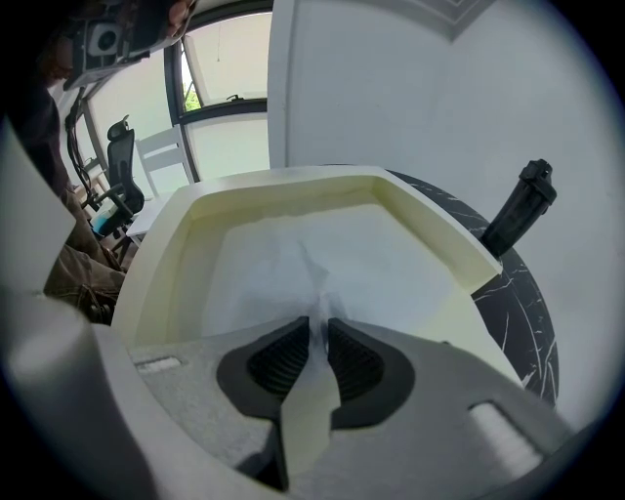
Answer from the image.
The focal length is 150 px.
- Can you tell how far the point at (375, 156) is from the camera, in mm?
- It's about 898 mm away.
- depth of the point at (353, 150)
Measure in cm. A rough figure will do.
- It's 88 cm away.
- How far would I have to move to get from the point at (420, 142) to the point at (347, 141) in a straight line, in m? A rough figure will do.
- ~0.53 m
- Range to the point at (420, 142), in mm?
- The point at (420, 142) sits about 777 mm away.
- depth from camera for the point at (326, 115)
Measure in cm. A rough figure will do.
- I'd say 73 cm.
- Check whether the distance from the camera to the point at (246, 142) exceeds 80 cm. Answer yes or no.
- yes
